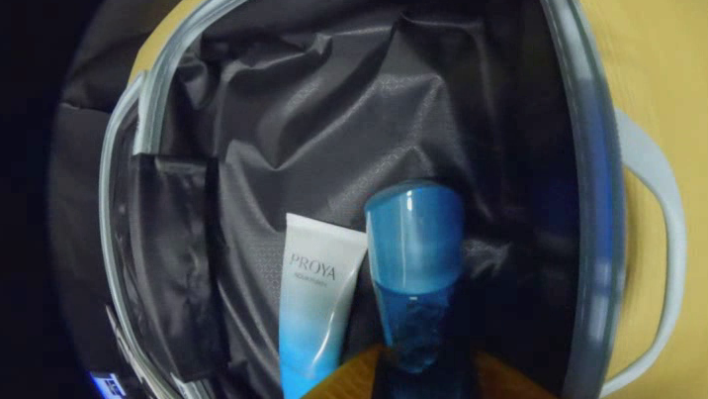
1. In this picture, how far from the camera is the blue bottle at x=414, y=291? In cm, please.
It's roughly 10.8cm from the lens.
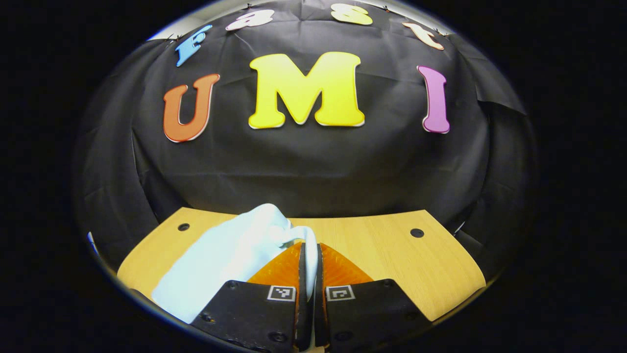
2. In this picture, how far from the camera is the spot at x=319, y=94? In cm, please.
It's roughly 37.8cm from the lens.
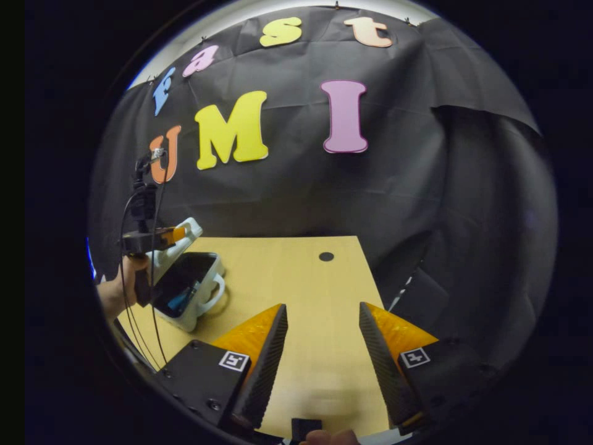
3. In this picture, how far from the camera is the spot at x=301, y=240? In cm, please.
It's roughly 85.0cm from the lens.
